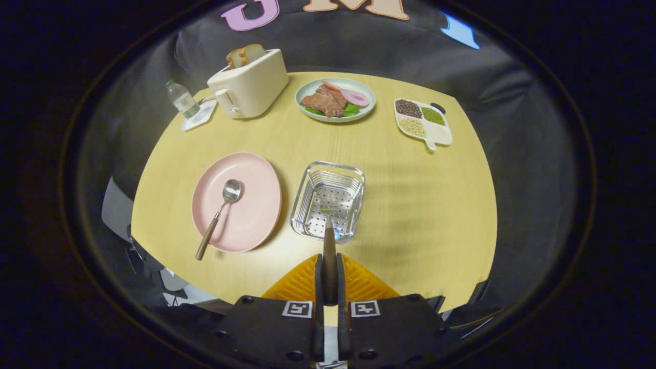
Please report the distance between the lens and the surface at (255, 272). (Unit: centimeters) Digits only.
24
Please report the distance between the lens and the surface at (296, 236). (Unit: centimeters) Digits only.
27
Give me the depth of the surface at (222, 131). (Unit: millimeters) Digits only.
353
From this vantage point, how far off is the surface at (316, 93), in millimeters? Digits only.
345
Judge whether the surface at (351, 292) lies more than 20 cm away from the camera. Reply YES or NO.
NO
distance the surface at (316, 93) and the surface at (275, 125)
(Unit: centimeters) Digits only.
14
